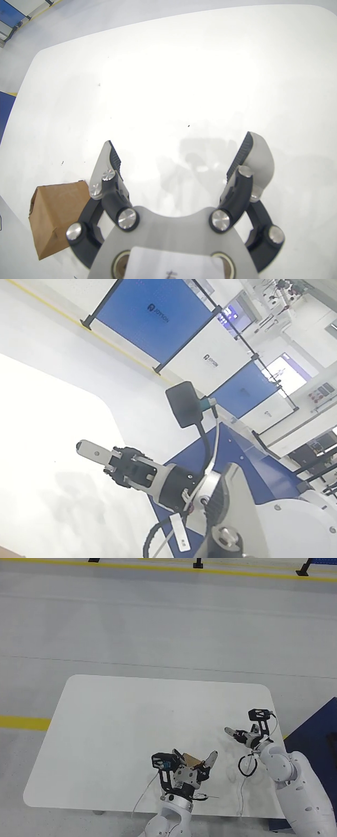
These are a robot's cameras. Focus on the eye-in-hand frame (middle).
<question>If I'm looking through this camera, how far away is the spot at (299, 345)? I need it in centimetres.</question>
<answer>Looks like 681.2 cm.</answer>
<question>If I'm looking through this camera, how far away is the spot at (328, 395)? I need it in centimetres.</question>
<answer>Looks like 611.5 cm.</answer>
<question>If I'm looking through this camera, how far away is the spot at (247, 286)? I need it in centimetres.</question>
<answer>Looks like 632.6 cm.</answer>
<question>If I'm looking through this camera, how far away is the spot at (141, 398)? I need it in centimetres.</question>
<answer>Looks like 321.4 cm.</answer>
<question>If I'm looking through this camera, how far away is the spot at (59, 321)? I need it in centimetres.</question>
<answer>Looks like 280.6 cm.</answer>
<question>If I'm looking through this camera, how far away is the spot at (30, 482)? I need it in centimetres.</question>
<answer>Looks like 34.4 cm.</answer>
